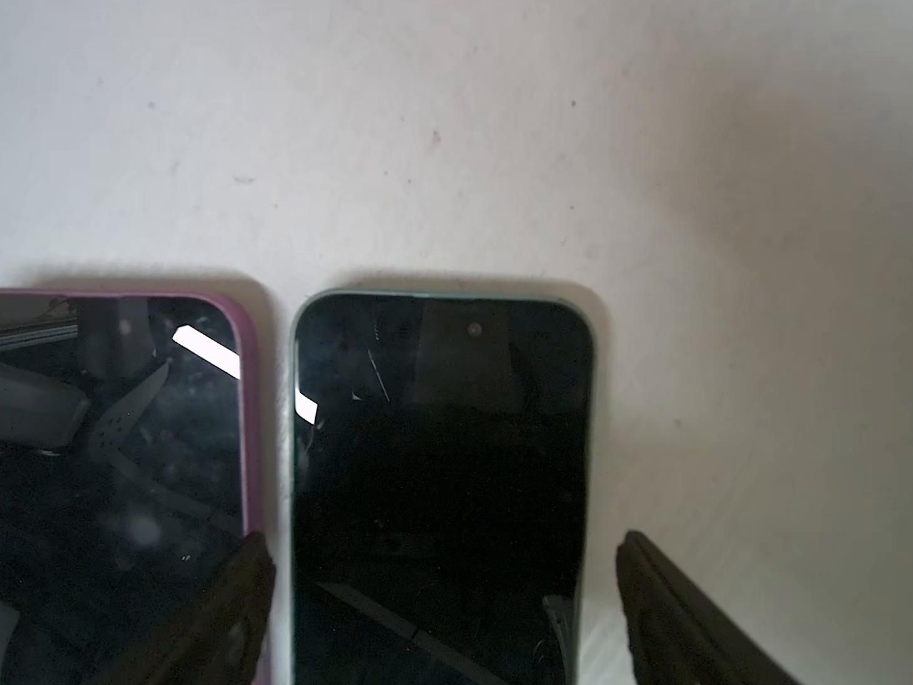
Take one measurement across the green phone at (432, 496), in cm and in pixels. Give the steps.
Actual span: about 7.3 cm
Endpoints: (292, 496), (586, 498)
Apparent span = sqrt((586 - 292)^2 + (498 - 496)^2) = 294 px
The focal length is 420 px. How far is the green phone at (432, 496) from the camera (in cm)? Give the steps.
Distance from the camera = focal length * actual span / apparent span = 420 * 7.3 / 294 = 10.4 cm
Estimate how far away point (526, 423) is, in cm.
10.4
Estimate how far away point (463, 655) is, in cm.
10.7
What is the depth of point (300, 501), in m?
0.105
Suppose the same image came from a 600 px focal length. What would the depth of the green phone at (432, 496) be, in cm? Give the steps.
Distance from the camera = focal length * actual span / apparent span = 600 * 7.3 / 294 = 14.9 cm
